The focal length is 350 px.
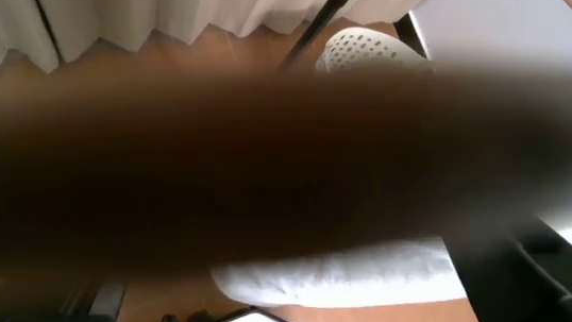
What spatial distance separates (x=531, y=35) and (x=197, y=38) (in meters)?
1.252

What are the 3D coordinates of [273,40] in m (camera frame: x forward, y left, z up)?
(1.363, 0.052, 0.473)

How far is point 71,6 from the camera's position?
849mm

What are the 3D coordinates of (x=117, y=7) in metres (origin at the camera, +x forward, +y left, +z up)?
(0.911, 0.459, 0.417)

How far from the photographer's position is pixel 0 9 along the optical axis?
786mm

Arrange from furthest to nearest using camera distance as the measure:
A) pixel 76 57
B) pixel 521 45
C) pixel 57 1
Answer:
pixel 521 45
pixel 76 57
pixel 57 1

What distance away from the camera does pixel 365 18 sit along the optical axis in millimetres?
1512

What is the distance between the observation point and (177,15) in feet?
3.477

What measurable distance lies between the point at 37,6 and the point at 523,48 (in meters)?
1.634

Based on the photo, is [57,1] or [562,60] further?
[562,60]

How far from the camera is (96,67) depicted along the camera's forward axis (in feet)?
3.522

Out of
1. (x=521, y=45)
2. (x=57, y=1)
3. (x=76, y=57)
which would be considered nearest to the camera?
(x=57, y=1)

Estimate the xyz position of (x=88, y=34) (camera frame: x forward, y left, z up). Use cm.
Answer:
(100.5, 59.8, 38.4)

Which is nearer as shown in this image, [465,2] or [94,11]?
[94,11]

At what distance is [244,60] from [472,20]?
96.8 cm

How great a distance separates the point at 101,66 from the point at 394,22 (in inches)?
50.30

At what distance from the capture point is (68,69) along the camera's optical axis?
3.405 feet

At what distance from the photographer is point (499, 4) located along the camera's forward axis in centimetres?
140.2

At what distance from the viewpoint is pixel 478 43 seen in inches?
59.44

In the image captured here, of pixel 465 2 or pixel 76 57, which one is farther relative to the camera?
pixel 465 2

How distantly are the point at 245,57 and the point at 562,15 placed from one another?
1129 millimetres

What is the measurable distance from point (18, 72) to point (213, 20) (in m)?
0.635

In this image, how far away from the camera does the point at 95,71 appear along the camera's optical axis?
1.067 meters
